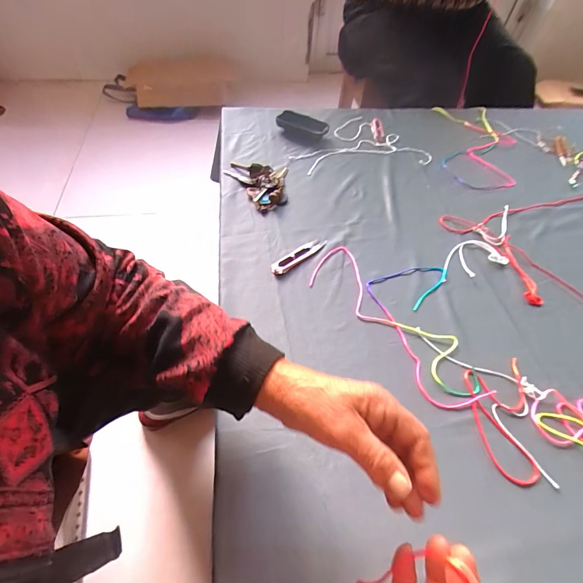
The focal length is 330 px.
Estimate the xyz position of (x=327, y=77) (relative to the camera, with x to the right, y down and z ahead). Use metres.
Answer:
(0.224, -1.334, 2.085)

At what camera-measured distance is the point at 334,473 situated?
0.348 metres

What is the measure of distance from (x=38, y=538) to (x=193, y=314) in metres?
0.177

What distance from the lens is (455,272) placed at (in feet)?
1.713

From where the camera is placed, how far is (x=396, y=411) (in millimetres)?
250

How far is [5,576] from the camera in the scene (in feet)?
0.615

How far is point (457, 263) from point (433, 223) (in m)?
0.089

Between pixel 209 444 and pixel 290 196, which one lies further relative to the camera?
pixel 209 444

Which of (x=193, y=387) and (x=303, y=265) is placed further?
(x=303, y=265)

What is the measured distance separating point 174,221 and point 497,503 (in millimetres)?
1624

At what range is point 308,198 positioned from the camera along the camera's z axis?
62.1 centimetres

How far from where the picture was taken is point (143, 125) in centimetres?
162.0

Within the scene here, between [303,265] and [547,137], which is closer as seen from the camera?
[303,265]

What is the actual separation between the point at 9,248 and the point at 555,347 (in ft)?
1.974

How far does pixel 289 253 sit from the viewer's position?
51.6 cm

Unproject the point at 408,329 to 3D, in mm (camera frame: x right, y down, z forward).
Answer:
(159, 52, 452)

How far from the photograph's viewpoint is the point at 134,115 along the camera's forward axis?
5.348 ft

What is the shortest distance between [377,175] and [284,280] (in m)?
0.328

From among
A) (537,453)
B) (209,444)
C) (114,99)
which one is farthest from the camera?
(114,99)

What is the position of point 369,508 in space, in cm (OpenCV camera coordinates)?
(7.6, 21.3, 32.8)

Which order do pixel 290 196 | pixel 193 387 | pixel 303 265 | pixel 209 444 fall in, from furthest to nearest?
pixel 209 444
pixel 290 196
pixel 303 265
pixel 193 387

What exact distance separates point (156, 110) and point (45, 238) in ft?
5.356

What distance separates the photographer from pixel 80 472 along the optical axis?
50.0 cm
